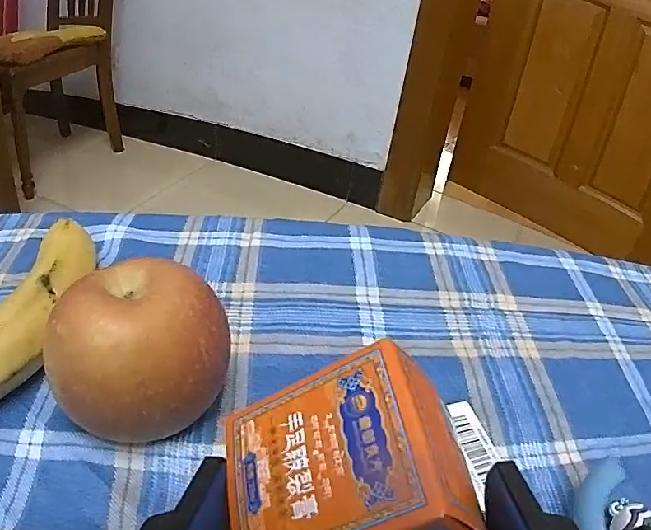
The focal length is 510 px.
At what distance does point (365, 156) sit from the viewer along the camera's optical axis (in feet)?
4.664

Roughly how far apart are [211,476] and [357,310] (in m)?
0.165

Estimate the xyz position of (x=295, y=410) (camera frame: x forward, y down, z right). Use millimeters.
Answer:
(111, 33, -7)

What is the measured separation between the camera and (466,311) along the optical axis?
272mm

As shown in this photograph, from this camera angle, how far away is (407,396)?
0.098 metres

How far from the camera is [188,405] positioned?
0.170 m

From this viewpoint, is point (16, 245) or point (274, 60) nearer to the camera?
point (16, 245)

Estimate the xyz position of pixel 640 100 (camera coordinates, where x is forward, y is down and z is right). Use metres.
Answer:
(1.188, -0.504, 0.873)

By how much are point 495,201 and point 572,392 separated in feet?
4.840

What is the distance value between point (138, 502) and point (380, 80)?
1.275 metres

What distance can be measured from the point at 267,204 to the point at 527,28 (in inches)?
37.19

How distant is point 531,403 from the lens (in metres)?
0.222

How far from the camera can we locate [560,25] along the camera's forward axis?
1.255 meters

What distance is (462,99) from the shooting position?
5.400 ft

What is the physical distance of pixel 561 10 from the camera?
4.047 ft

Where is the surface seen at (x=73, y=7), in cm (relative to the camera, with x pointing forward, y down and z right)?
(141.1, -90.0, -85.8)

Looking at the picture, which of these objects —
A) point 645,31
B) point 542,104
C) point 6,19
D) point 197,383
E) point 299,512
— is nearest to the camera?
point 299,512

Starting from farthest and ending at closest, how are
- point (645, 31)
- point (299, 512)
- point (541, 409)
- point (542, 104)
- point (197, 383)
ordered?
point (542, 104)
point (645, 31)
point (541, 409)
point (197, 383)
point (299, 512)

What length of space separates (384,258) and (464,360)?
0.086m

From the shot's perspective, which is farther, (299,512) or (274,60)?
(274,60)

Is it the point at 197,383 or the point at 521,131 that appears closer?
the point at 197,383

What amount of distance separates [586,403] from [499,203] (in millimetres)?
1478

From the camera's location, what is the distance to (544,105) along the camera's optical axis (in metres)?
1.395
